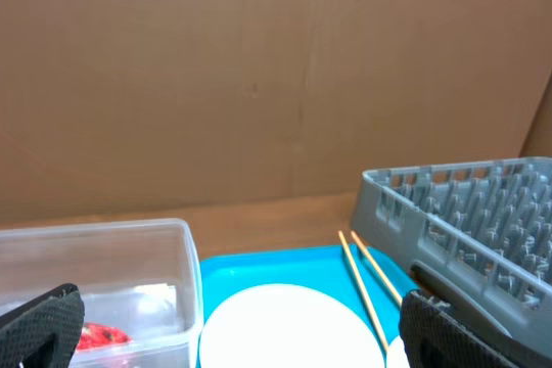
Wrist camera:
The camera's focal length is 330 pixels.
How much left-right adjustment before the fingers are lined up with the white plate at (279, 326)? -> Right by 4.2 cm
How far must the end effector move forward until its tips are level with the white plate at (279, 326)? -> 20.3 cm
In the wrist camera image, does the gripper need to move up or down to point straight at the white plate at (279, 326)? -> Down
